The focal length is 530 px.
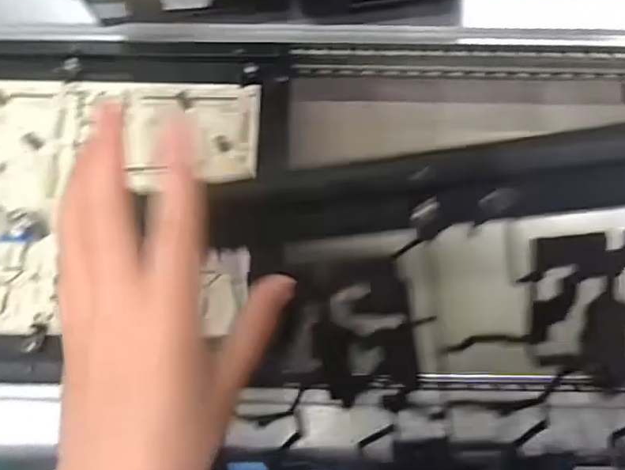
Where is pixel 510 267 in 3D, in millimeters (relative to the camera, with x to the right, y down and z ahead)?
(99, 17, 259)

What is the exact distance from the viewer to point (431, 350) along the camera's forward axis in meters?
0.284

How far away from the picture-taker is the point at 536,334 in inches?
10.60

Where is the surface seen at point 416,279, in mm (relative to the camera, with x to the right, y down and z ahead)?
(54, 24, 271)

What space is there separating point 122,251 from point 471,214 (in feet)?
0.512

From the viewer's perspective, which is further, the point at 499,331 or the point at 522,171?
the point at 499,331

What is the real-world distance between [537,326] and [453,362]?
1.90 inches

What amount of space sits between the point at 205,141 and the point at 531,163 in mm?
261

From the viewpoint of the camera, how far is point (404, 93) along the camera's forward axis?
0.553m

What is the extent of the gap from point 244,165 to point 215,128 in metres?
0.037

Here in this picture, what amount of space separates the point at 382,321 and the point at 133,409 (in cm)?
14.1

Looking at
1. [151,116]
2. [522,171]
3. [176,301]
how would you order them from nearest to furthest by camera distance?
[176,301]
[522,171]
[151,116]

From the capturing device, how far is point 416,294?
0.897ft

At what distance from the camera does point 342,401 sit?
0.303 metres

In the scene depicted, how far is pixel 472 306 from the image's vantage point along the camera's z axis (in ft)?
0.882

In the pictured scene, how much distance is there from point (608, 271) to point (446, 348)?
0.292 feet

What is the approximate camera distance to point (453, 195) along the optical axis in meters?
0.250

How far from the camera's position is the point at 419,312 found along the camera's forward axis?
0.277 m

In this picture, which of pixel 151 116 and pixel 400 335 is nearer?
pixel 400 335

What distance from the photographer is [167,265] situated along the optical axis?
0.193 m

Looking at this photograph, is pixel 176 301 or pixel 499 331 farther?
pixel 499 331

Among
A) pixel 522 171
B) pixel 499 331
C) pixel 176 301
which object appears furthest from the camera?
pixel 499 331

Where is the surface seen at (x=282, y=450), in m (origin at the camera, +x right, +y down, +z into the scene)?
(-0.018, 0.137, 0.327)
